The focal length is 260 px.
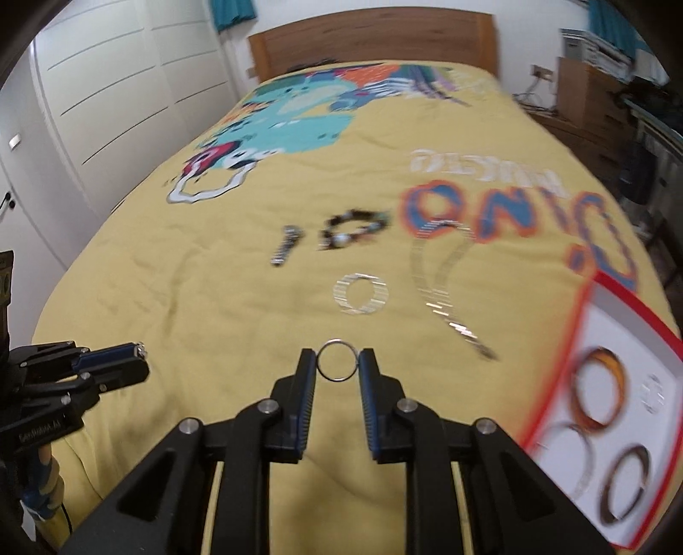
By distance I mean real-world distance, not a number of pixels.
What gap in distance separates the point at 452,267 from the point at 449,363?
0.10m

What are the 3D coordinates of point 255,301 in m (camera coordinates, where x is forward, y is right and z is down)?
(0.245, -0.080, 0.014)

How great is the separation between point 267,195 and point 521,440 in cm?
41.4

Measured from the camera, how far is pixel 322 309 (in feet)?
0.74

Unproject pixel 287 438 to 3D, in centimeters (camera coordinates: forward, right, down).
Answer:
(6.7, -1.5, 4.5)

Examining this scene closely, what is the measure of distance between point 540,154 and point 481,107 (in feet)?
1.34

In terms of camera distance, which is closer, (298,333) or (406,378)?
(406,378)

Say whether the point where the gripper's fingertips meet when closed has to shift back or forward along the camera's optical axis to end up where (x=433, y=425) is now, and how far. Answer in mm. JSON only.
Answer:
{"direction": "back", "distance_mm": 63}

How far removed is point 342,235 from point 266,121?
714mm

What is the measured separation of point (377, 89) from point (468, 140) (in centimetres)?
66.0

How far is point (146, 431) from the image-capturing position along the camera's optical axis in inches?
6.89

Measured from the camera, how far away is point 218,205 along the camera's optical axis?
1.268 feet

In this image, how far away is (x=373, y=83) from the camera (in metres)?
0.91

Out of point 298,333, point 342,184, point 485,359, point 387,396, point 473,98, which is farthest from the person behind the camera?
point 473,98

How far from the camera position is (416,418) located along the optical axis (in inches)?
2.76

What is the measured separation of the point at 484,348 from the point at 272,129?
73.2cm

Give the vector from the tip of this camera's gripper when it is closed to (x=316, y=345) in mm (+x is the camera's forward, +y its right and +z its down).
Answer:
(76, -18, 10)

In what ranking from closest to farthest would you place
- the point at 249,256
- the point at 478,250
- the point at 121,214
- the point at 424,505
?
the point at 424,505
the point at 478,250
the point at 249,256
the point at 121,214

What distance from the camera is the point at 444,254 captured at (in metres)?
0.24

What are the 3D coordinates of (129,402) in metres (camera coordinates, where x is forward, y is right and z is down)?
(0.199, -0.229, 0.127)

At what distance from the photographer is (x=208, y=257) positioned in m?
0.30

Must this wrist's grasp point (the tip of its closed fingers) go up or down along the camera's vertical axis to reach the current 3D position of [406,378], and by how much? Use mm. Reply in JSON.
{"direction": "down", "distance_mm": 29}

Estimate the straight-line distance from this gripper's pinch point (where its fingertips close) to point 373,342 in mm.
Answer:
75

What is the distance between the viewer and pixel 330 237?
11.05 inches

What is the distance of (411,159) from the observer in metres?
0.38

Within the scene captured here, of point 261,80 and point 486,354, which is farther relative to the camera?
point 261,80

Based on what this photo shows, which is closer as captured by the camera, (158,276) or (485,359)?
(485,359)
